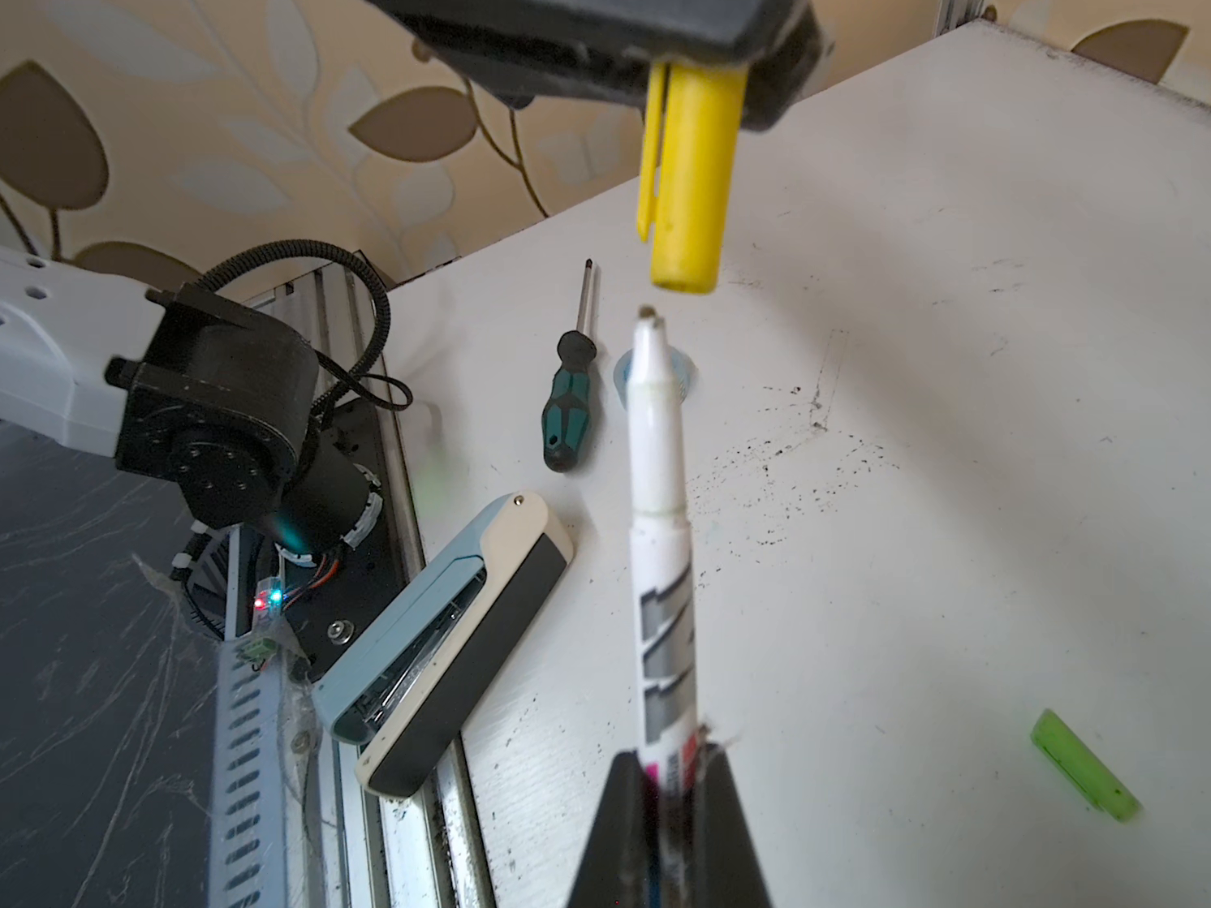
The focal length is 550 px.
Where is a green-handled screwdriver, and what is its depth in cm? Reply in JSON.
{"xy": [571, 402], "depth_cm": 36.2}
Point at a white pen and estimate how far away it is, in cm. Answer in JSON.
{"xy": [659, 503], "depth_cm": 8.7}
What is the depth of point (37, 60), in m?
0.387
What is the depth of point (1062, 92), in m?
0.503
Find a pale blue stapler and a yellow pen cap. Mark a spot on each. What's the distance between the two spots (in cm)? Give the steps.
Pale blue stapler: at (448, 639), depth: about 27.4 cm
Yellow pen cap: at (689, 174), depth: about 8.2 cm
Gap in the image plane: about 16.6 cm
Depth gap = 27.4 - 8.2 = 19.2 cm
Total distance = sqrt(gap in the image plane^2 + depth gap^2) = sqrt(16.6^2 + 19.2^2) = 25.4 cm
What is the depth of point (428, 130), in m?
0.510
